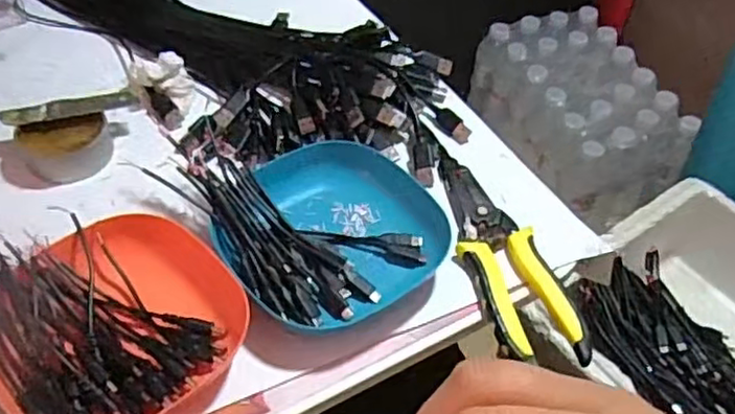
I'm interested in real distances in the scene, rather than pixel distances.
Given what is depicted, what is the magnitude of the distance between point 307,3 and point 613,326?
1.339 ft

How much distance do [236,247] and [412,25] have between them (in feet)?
2.570

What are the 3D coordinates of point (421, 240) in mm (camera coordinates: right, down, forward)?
(37, 23, 475)

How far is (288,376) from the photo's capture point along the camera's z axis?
1.364ft

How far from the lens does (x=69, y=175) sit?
1.677 ft

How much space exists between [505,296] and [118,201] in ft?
0.912

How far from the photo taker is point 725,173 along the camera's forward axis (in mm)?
781

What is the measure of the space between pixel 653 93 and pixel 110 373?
921mm

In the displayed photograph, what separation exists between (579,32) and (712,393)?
2.277 feet

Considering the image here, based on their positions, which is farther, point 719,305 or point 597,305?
point 719,305

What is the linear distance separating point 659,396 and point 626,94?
1.904 ft

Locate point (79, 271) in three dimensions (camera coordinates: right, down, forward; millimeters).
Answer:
(-177, 40, 433)

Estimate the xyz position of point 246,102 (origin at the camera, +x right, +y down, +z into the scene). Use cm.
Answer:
(-9.5, -8.2, 55.0)

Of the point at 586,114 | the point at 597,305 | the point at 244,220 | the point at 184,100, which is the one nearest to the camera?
the point at 244,220

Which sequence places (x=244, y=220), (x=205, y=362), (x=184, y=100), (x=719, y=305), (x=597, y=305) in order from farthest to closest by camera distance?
(x=719, y=305) → (x=597, y=305) → (x=184, y=100) → (x=244, y=220) → (x=205, y=362)

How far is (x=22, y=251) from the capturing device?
0.423 metres

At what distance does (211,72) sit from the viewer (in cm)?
58.7

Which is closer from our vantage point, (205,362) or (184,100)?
(205,362)

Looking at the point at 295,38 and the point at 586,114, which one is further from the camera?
the point at 586,114

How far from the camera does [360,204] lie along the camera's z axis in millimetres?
495

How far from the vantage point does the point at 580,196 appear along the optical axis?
1.005 m

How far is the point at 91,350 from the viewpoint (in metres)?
0.406

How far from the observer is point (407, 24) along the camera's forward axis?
3.757ft
